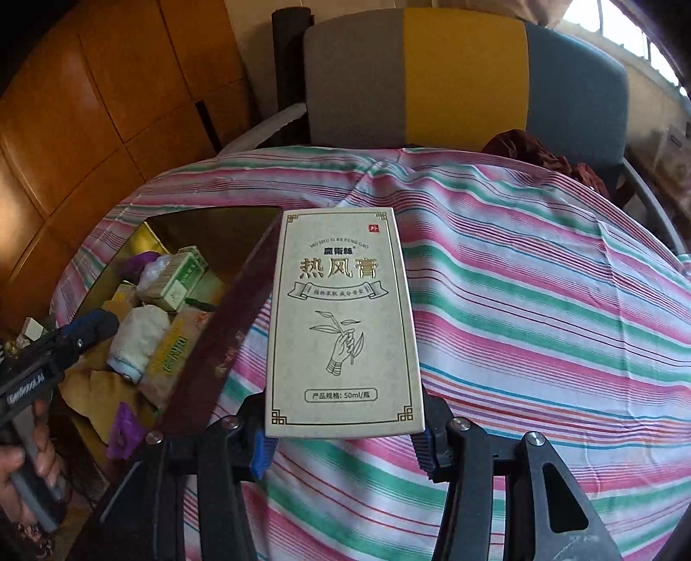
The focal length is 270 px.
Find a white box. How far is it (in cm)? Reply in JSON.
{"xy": [341, 361], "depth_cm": 8.4}
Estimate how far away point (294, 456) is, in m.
0.15
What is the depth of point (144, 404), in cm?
17.6
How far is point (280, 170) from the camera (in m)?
0.39
